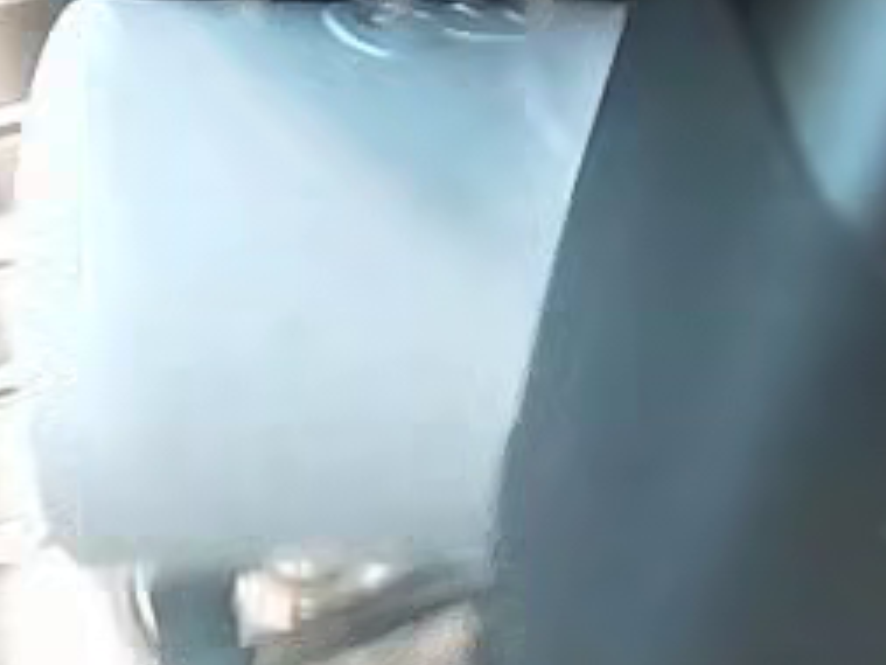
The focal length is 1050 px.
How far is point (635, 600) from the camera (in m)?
0.064
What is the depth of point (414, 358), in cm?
8.6
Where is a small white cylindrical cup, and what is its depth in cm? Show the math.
Position in the image: (295, 204)
Opposite edges: (315, 555), (319, 9)
Size in pixels = sqrt((319 - 315)**2 + (555 - 9)**2) = 546 px
True size ~ 4.9 cm
Depth = focal length * true size / size in pixels = 1050 * 4.9 / 546 = 9.4 cm
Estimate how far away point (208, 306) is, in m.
0.085
